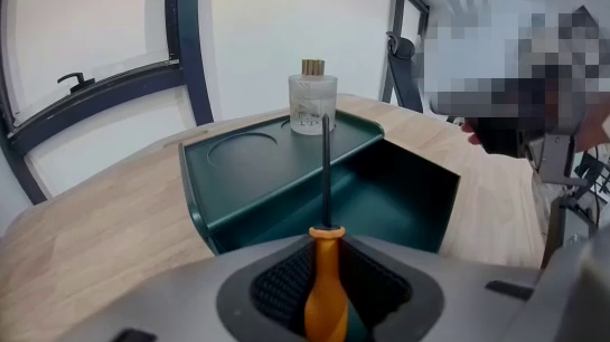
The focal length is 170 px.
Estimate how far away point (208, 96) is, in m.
0.636
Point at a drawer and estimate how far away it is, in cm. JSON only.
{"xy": [395, 199], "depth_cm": 20.6}
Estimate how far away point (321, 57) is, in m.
0.971
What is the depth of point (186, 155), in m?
0.162
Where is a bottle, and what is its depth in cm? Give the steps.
Position in the image: (313, 102)
Opposite edges: (289, 97), (336, 97)
Size in pixels = 336 − 289 = 47 px
Physical size ≈ 6.0 cm
Depth = focal length × physical size / size in pixels = 170 × 6.0 / 47 = 21.7 cm
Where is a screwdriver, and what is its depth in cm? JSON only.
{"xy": [326, 300], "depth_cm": 9.6}
